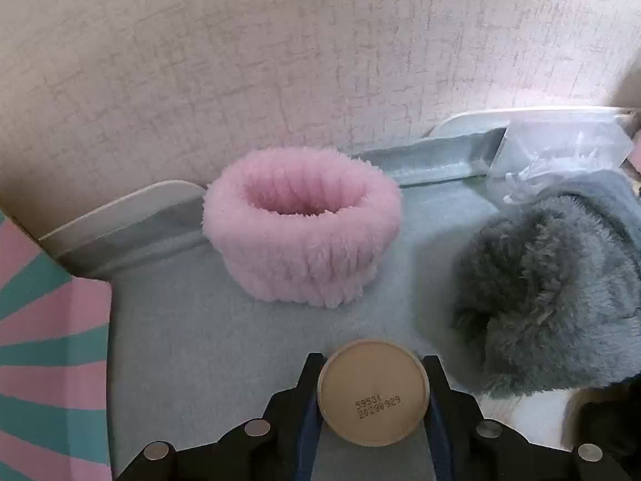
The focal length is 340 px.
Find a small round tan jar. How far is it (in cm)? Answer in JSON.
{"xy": [372, 393], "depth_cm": 9.2}
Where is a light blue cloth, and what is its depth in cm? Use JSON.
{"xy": [196, 328], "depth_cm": 11.2}
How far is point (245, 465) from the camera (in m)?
0.061
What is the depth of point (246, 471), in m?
0.059
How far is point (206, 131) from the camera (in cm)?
10.5
